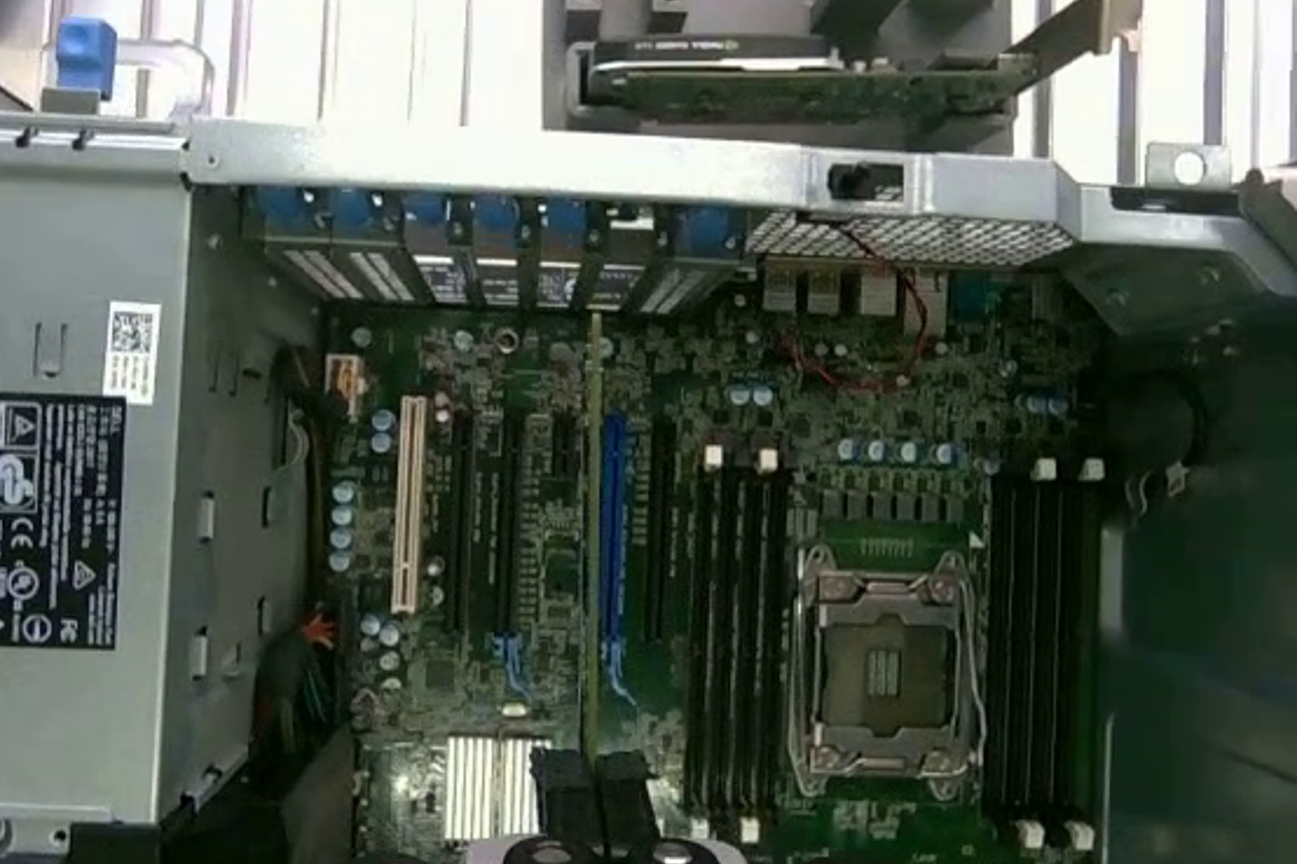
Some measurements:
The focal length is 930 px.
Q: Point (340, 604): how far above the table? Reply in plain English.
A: Relative to the table, the height of point (340, 604) is 2.9 centimetres.
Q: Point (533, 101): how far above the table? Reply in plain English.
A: Point (533, 101) is 0.0 centimetres above the table.
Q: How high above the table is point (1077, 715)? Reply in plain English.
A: Point (1077, 715) is 1.5 centimetres above the table.
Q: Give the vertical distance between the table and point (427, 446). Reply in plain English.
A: Point (427, 446) is 1.7 centimetres above the table.
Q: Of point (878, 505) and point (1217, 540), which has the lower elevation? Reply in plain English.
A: Of point (878, 505) and point (1217, 540), point (878, 505) is lower.
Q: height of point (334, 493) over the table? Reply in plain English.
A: Measured up from the table, point (334, 493) is at 1.9 centimetres.
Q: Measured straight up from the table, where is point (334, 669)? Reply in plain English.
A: Point (334, 669) is 3.3 centimetres above the table.
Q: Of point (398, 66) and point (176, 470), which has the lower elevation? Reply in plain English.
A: Of point (398, 66) and point (176, 470), point (398, 66) is lower.
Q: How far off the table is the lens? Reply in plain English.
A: The lens's height over the table is 39.3 centimetres.
